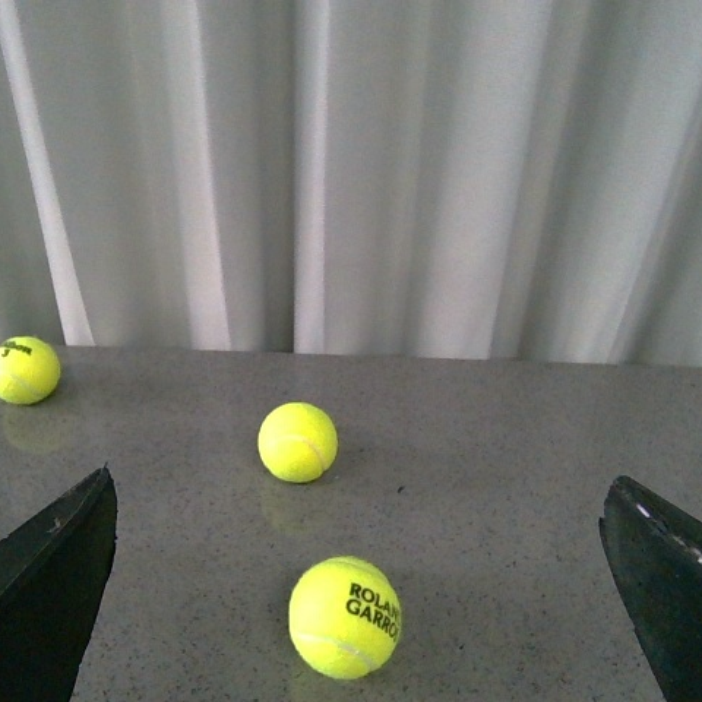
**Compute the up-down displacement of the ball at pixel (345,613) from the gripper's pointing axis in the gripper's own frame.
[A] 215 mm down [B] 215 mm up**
[A]

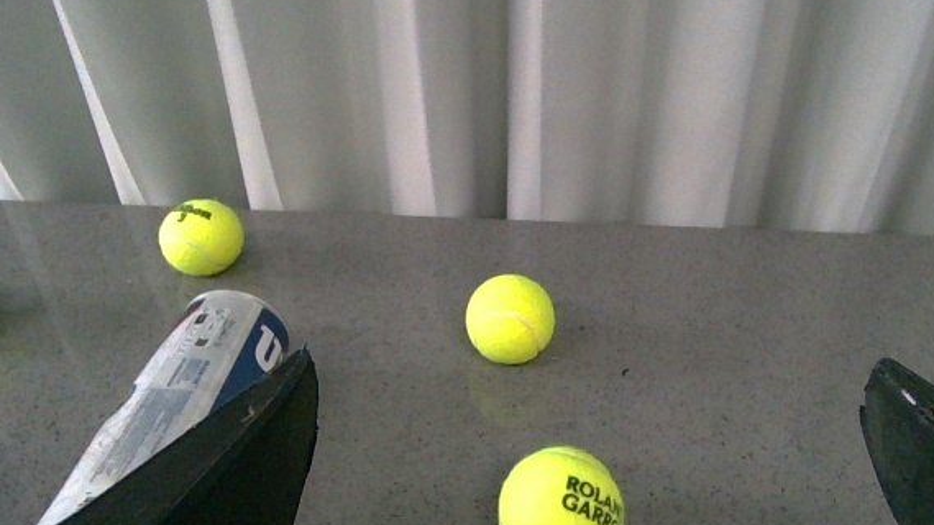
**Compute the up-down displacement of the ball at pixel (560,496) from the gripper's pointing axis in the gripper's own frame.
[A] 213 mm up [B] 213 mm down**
[B]

